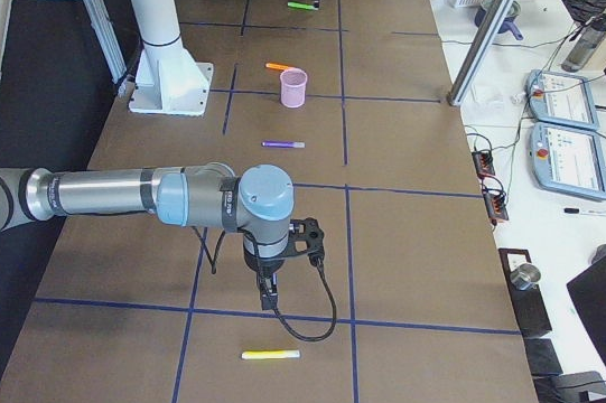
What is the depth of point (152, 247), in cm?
112.2
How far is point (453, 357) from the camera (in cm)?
95.9
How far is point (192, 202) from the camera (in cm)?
57.7
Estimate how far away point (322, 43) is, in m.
1.649
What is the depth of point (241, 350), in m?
0.965
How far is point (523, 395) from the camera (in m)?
0.912
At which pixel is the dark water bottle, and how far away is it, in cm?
(586, 39), 164.3 cm
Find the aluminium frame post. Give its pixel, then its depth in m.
(456, 96), 1.411 m
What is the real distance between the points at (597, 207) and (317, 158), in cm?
90.3
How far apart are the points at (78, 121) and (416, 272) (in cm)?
117.3
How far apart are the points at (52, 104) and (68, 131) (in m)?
0.145
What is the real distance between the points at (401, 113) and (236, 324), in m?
0.899
